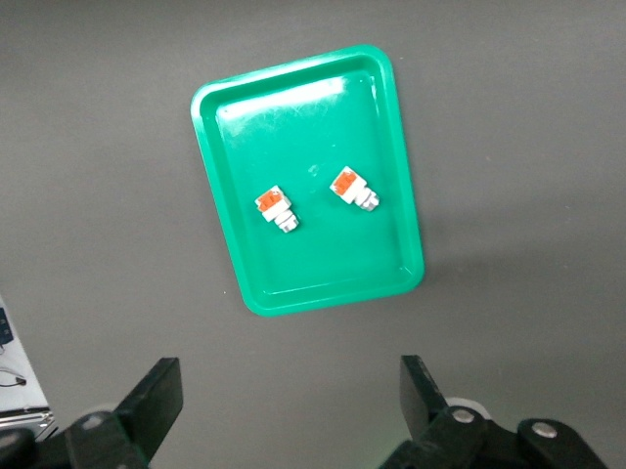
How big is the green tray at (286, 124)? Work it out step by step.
Actual span ≈ 33.0 cm
Edge pixels: (285, 65), (342, 303)
Span in pixels = √((342 − 285)² + (303 − 65)²) = 245 px
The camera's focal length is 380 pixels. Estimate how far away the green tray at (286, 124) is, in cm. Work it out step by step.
Depth = focal length × actual span ÷ span in pixels = 380 × 33.0 ÷ 245 = 51.2 cm
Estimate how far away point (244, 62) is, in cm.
49.9
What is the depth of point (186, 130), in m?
0.526
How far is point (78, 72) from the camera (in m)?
0.516
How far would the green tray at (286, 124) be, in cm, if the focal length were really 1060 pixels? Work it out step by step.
Depth = focal length × actual span ÷ span in pixels = 1060 × 33.0 ÷ 245 = 142.8 cm
